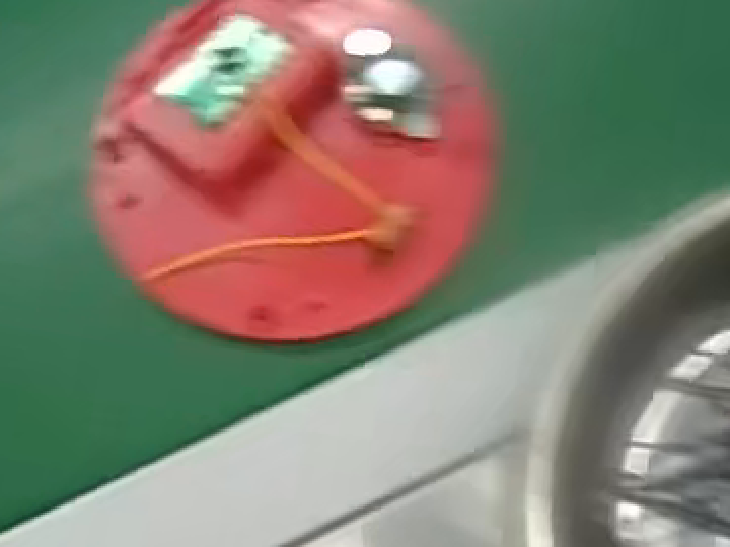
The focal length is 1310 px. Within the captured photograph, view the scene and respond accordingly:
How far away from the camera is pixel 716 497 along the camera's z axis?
1.225 ft

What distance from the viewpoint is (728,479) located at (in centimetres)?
37.5

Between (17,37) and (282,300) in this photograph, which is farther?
(17,37)

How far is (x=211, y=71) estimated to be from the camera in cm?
41.1

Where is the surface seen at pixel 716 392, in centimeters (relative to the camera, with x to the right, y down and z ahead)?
(10.3, 3.5, 38.1)

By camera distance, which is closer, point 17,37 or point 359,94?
point 359,94

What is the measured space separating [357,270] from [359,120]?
49 mm

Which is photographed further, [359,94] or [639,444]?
[359,94]

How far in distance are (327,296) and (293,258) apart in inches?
0.63

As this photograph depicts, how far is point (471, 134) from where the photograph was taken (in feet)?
1.38

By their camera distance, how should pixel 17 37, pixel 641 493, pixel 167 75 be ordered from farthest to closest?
pixel 17 37, pixel 167 75, pixel 641 493

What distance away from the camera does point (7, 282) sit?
0.95 metres

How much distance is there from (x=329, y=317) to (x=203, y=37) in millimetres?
100

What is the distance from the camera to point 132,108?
1.341 ft

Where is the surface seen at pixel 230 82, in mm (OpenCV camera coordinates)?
(-42, -60, 407)

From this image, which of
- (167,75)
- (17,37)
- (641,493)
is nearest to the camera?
(641,493)

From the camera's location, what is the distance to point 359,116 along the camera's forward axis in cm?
41.8

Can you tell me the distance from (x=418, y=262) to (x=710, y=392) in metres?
0.10

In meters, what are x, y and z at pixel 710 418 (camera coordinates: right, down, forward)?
(0.101, 0.042, 0.378)

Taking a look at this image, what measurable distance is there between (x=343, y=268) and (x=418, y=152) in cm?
4.6

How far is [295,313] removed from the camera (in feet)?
1.31

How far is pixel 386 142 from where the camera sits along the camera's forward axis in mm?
419
